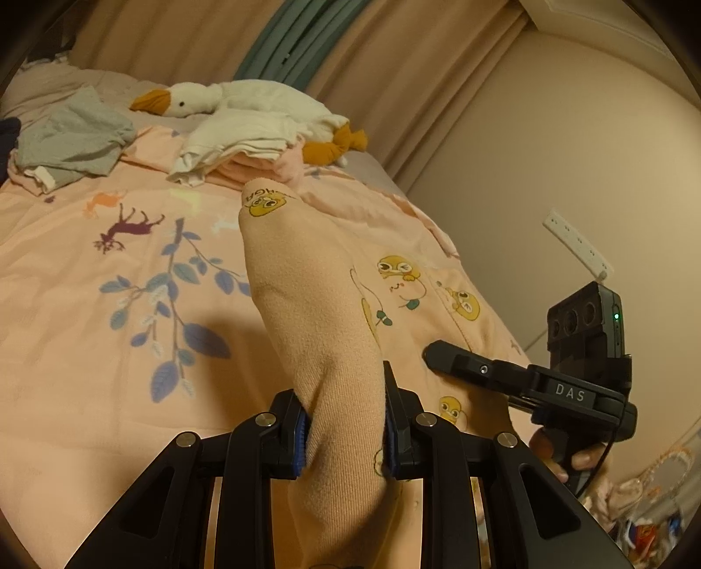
How far is the spot at pixel (372,132) from the plush goose at (246,101)? Answer: ~0.871 m
Need depth of the plush goose at (246,101) from the camera. Answer: ~0.638 m
how much farther is the spot at pixel (372,132) compared to the spot at pixel (198,401) Answer: ~1.120 m
Looking from the camera, how much further away is the spot at pixel (286,74) than the spot at pixel (193,282)? Answer: ~0.621 m
